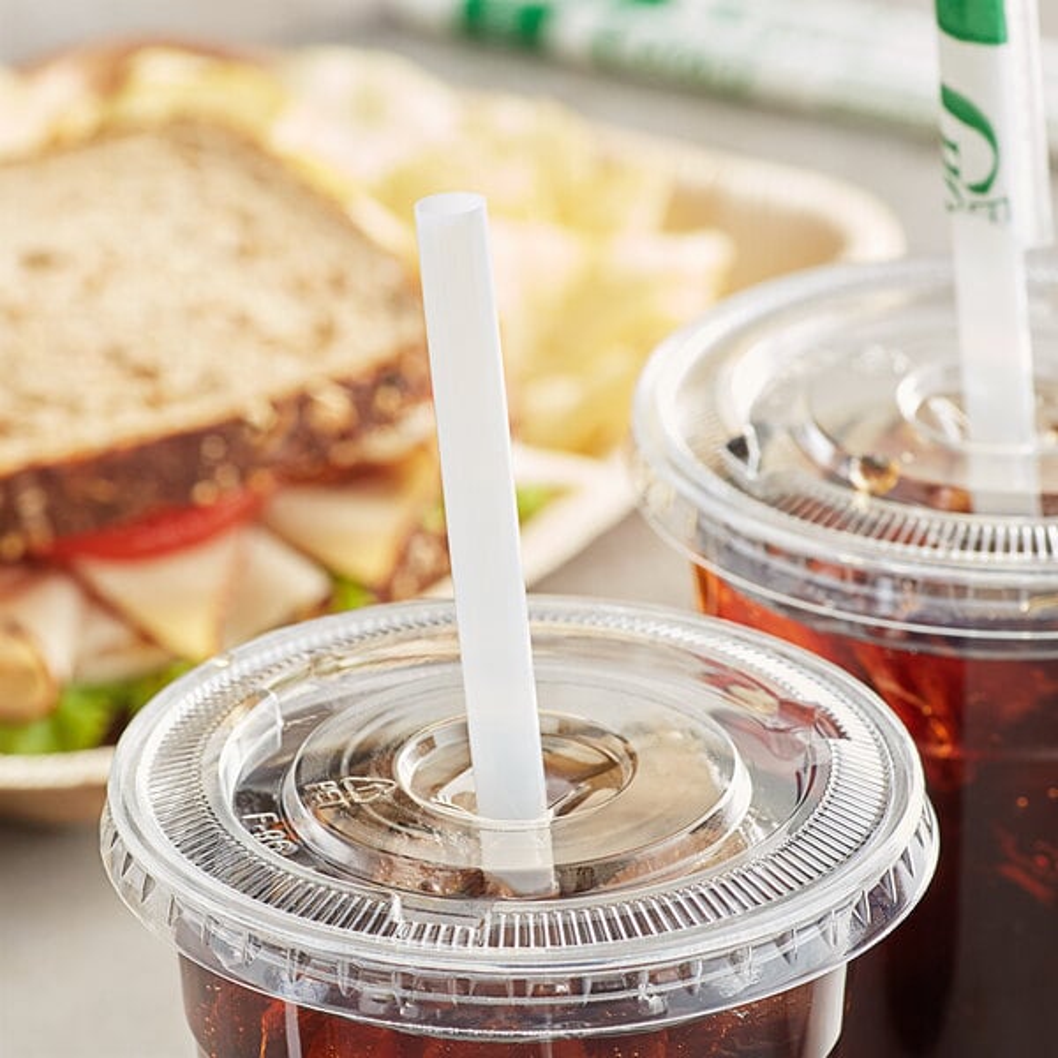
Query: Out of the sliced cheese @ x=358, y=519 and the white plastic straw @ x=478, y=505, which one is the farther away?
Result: the sliced cheese
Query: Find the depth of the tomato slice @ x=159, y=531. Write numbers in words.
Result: sixty-four centimetres
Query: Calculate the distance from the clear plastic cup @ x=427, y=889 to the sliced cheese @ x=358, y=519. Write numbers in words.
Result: thirty centimetres
